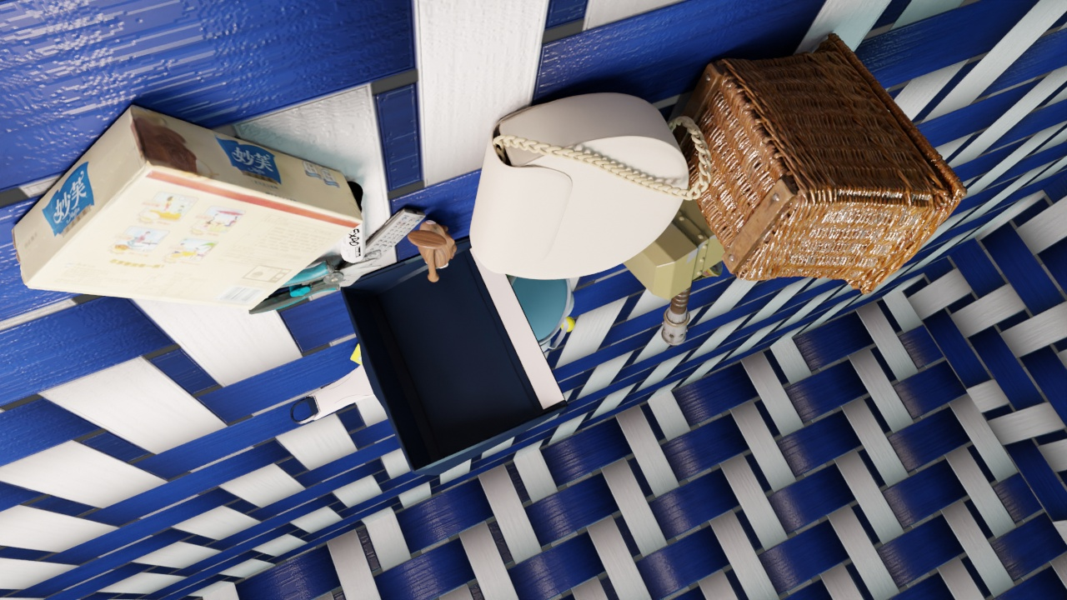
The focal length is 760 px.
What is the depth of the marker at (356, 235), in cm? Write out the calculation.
Edges: (356, 182), (349, 262)
Physical size across the view ≈ 7.7 cm
Size in pixels = √((356 - 349)² + (262 - 182)²) = 80 px
Depth = focal length × physical size / size in pixels = 760 × 7.7 / 80 = 73.2 cm
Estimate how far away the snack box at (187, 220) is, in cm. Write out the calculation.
Edges: (43, 194), (361, 223)
Physical size across the view ≈ 25.2 cm
Size in pixels = √((361 - 43)² + (223 - 194)²) = 319 px
Depth = focal length × physical size / size in pixels = 760 × 25.2 / 319 = 60.0 cm
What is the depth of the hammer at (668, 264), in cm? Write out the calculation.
Edges: (694, 201), (669, 345)
Physical size across the view ≈ 21.2 cm
Size in pixels = √((694 - 669)² + (345 - 201)²) = 146 px
Depth = focal length × physical size / size in pixels = 760 × 21.2 / 146 = 110.4 cm
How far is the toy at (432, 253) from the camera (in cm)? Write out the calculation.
Edges: (413, 230), (438, 280)
Physical size across the view ≈ 6.0 cm
Size in pixels = √((438 - 413)² + (280 - 230)²) = 56 px
Depth = focal length × physical size / size in pixels = 760 × 6.0 / 56 = 81.4 cm
